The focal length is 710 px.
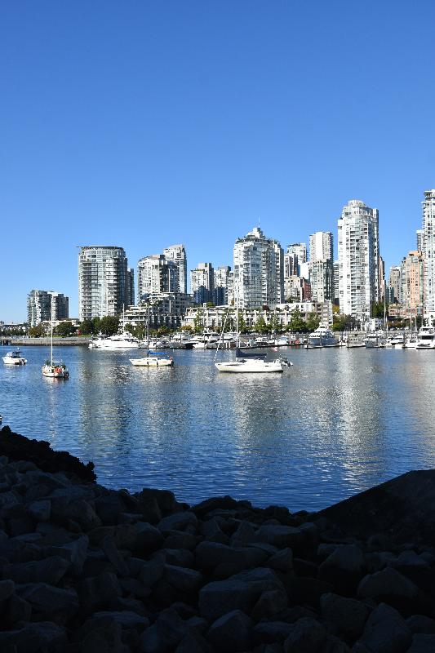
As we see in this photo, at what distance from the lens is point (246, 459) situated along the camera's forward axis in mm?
22469

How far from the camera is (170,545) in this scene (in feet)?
25.2

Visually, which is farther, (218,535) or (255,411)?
(255,411)

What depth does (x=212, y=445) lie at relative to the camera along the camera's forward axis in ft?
84.7

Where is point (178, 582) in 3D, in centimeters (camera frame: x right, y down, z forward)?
(-36, 238, 662)

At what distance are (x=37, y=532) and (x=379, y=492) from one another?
14.1ft

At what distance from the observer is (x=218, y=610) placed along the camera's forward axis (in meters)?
5.94

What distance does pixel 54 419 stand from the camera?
35094 millimetres

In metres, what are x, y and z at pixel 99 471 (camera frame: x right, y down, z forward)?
(-3.46, 4.23, 20.81)

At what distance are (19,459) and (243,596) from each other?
11.8 metres

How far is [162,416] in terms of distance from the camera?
35.5 metres

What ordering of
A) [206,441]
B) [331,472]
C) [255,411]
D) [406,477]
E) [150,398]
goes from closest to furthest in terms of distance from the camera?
[406,477]
[331,472]
[206,441]
[255,411]
[150,398]

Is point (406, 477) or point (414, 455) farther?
point (414, 455)

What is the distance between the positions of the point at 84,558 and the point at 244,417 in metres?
28.2

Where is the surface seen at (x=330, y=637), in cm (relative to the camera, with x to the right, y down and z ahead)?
(80, 220, 504)

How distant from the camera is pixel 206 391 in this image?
168ft

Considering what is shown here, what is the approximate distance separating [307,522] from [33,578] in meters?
3.82

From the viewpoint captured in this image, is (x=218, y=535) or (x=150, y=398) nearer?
(x=218, y=535)

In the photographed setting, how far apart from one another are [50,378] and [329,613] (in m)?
65.1

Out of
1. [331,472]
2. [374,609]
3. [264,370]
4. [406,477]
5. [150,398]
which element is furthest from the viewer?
[264,370]

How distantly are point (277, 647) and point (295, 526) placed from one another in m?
4.51

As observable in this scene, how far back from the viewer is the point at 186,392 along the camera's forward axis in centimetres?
5084

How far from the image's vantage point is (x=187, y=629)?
5.41 m
